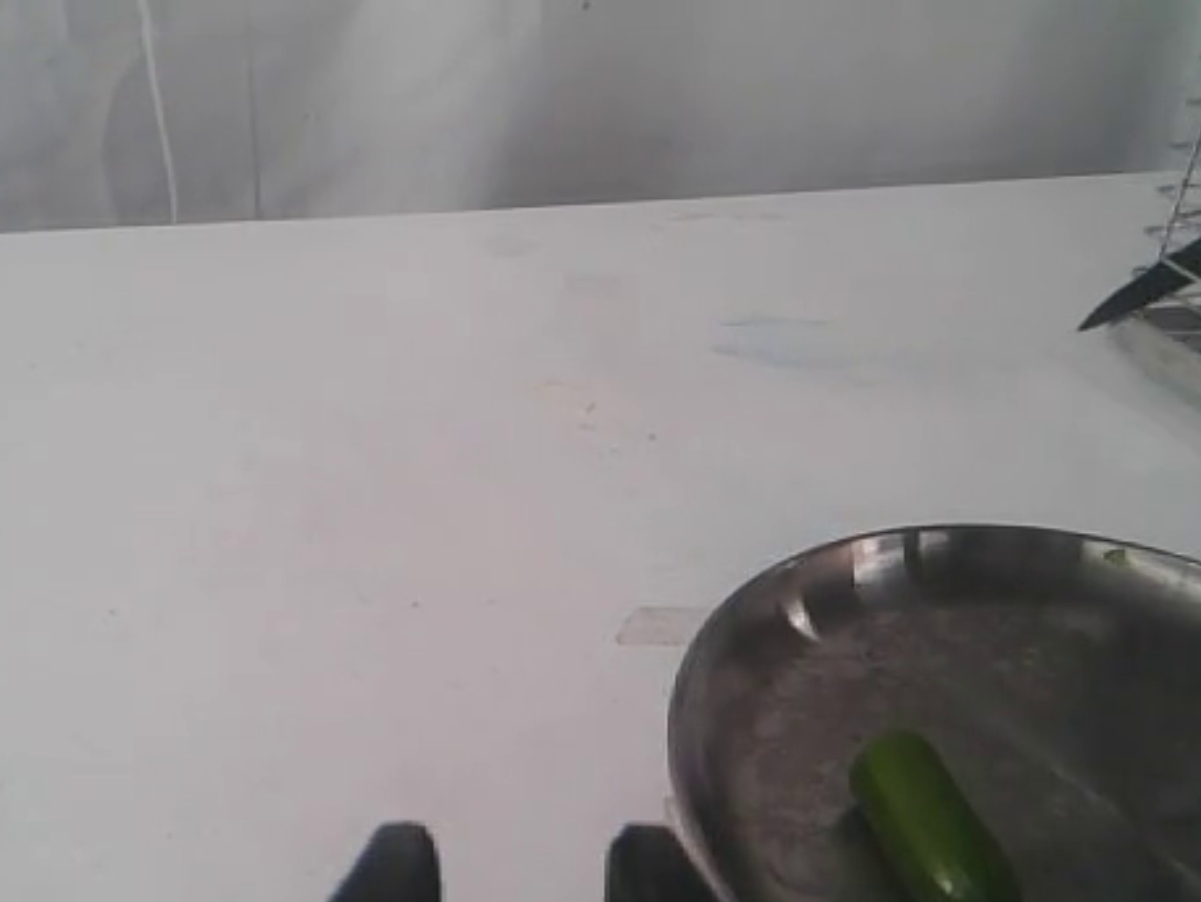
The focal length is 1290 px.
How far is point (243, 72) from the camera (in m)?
0.716
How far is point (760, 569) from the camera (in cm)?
44.4
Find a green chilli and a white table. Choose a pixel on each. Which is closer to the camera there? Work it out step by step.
Green chilli: at (934, 837), depth ≈ 31.5 cm
White table: at (148, 527), depth ≈ 44.9 cm
Depths: 31.5 < 44.9
Answer: green chilli
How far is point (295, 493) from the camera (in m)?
0.472
